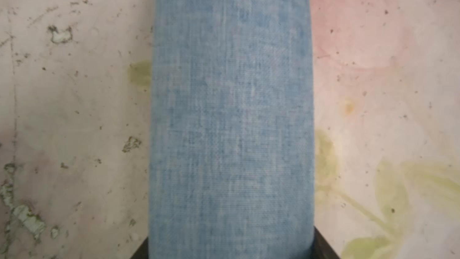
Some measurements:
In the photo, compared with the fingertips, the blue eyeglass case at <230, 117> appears higher.
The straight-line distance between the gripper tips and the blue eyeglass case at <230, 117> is 5.8 centimeters.
